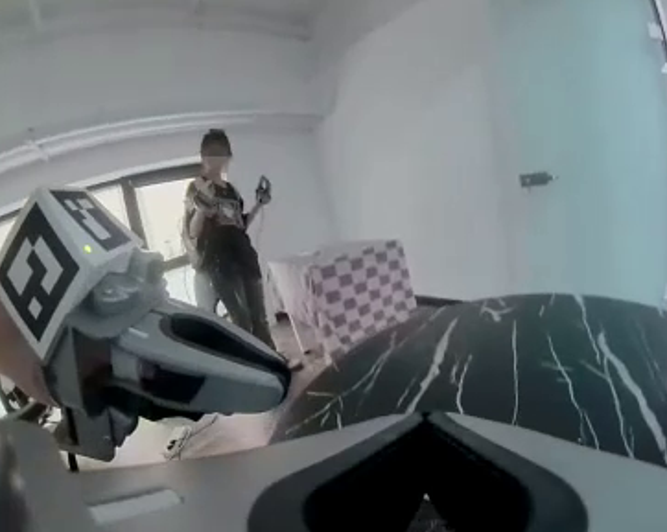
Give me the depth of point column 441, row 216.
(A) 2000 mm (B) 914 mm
A
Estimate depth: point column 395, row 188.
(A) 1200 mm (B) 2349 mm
B
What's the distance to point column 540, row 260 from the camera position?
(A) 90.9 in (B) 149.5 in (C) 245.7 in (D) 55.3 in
D
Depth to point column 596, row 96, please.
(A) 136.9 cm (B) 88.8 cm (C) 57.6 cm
B
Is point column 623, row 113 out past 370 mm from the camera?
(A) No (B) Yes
B
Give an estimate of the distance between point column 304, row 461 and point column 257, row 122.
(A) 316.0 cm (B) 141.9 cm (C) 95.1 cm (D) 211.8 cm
A
